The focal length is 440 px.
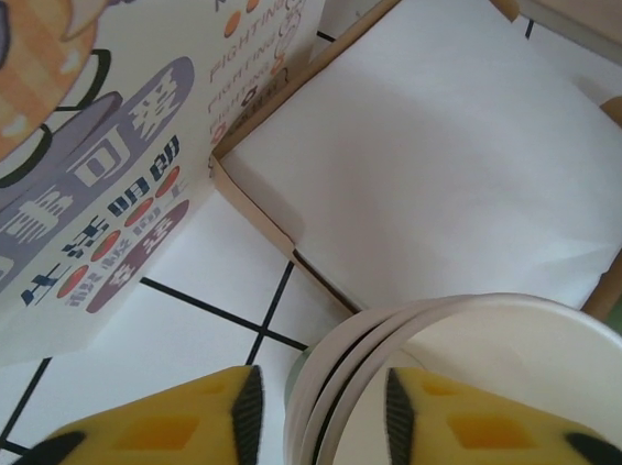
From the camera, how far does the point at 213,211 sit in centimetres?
26.3

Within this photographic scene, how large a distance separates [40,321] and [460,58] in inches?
10.12

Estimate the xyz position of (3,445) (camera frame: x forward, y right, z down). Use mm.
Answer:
(220, -154, 107)

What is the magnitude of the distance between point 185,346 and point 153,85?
0.552 ft

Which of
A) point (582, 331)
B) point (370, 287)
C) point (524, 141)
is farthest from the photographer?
point (524, 141)

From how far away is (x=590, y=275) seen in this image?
244mm

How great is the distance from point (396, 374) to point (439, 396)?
0.011m

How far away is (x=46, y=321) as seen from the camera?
164 millimetres

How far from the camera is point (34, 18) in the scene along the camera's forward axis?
7.0cm

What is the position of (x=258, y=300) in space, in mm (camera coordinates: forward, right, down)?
(256, -31, 40)

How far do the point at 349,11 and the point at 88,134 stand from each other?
25.9cm

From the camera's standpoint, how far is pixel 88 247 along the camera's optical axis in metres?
0.150

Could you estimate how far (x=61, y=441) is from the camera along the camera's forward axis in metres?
0.064

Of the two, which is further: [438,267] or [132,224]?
[438,267]

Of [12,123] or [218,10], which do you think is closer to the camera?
[12,123]

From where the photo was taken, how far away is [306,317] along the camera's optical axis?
0.848 feet

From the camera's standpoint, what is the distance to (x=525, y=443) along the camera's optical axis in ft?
0.205

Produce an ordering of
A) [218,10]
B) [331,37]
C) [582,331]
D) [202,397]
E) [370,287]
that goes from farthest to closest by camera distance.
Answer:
1. [331,37]
2. [370,287]
3. [218,10]
4. [582,331]
5. [202,397]

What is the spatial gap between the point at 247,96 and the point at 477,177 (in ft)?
0.450

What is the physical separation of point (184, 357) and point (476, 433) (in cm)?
20.0

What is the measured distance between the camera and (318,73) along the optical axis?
0.247 metres

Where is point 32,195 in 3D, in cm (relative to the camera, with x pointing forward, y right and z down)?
(10.1, -6.5, -0.9)

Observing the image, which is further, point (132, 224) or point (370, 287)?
point (370, 287)
